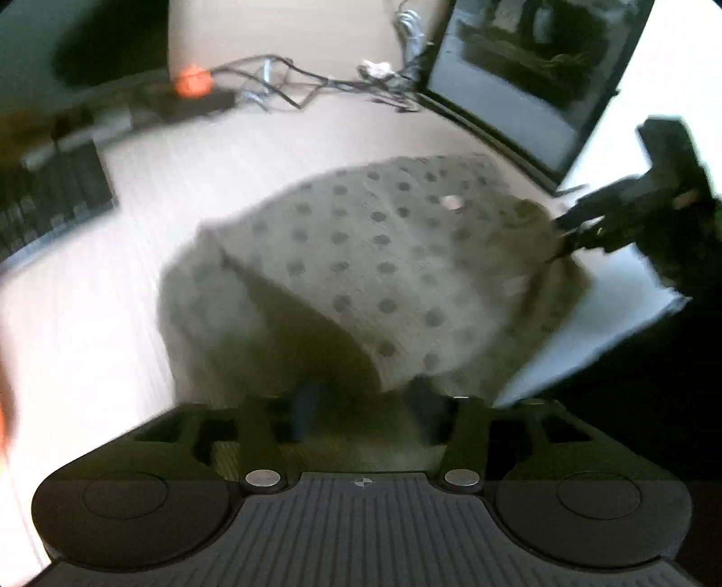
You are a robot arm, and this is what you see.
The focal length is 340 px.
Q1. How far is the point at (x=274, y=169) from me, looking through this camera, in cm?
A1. 33.6 centimeters.

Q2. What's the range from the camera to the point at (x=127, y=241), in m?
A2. 0.233 meters.

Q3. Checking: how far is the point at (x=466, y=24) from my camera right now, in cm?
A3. 44.7 centimeters.

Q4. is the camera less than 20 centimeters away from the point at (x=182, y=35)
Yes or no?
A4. No.

